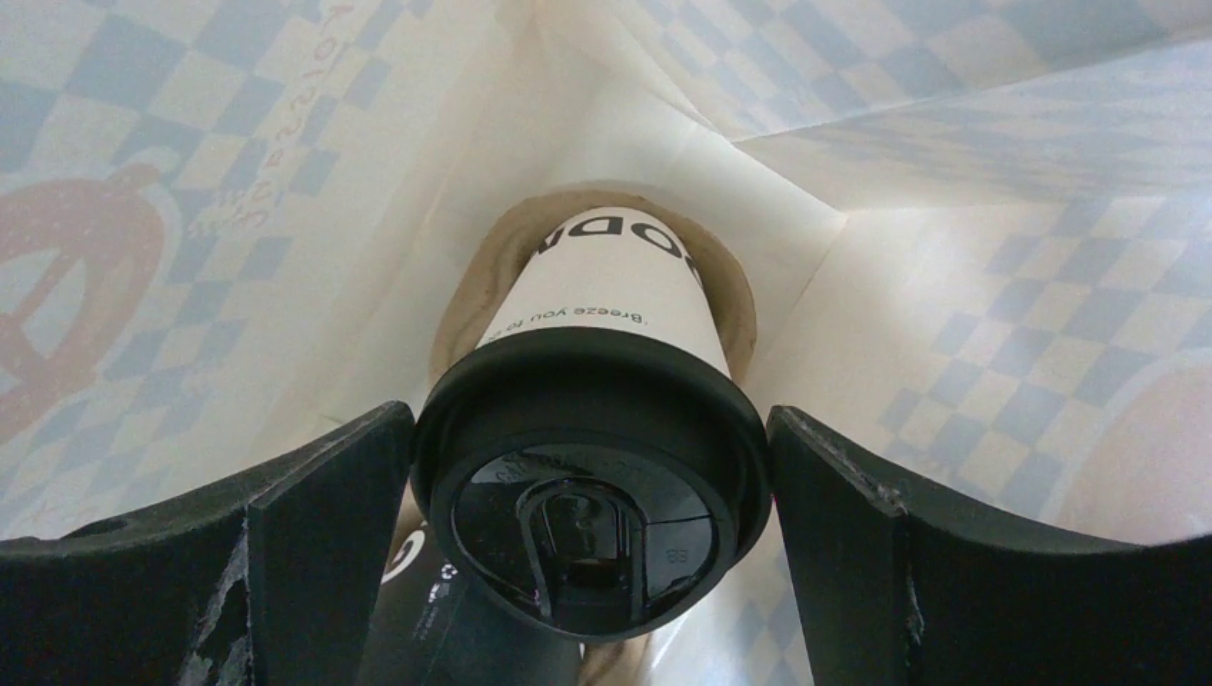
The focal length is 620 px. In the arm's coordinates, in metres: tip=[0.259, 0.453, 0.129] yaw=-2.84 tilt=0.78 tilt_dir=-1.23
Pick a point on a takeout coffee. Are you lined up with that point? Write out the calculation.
Takeout coffee: at (593, 500)
Spot straight below the gripper: (593, 417)
Offset right in the picture ≈ 0.002 m
Offset up in the picture ≈ -0.014 m
Picture right, in the arm's axes = (cos(yaw), sin(yaw)) = (cos(-2.84), sin(-2.84)) = (-0.955, -0.297)
Picture up, in the arm's axes = (-sin(yaw), cos(yaw)) = (0.297, -0.955)
Move = offset right × picture right + offset up × picture up = 0.002 × (-0.955, -0.297) + (-0.014) × (0.297, -0.955) = (-0.006, 0.013) m
New position = tip + move = (0.259, 0.453) + (-0.006, 0.013) = (0.253, 0.466) m
Length of the move = √((-0.006)² + 0.013²) = 0.014 m
Lined up (within 0.02 m)? 0.014 < 0.02, so yes
